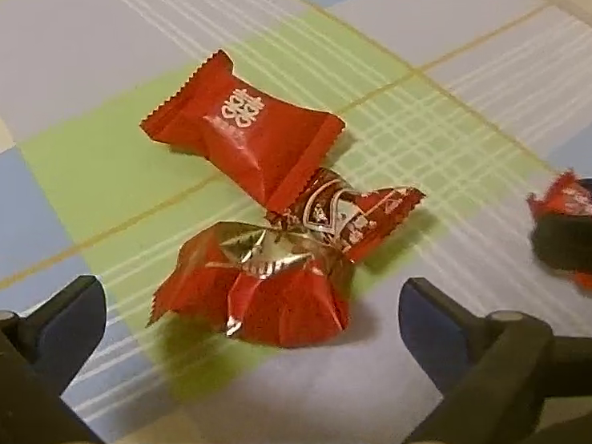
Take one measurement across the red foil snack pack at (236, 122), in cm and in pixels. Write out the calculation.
True size: about 6.2 cm
Edges: (181, 88), (314, 170)
Size in the image = sqrt((314 - 181)^2 + (170 - 88)^2) = 156 px
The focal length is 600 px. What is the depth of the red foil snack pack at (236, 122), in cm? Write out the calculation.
Depth = focal length * true size / size in the image = 600 * 6.2 / 156 = 23.8 cm
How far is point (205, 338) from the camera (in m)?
0.19
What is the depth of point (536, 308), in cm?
18.7
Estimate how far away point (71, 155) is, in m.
0.25
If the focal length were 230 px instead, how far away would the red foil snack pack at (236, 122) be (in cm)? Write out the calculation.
Depth = focal length * true size / size in the image = 230 * 6.2 / 156 = 9.1 cm
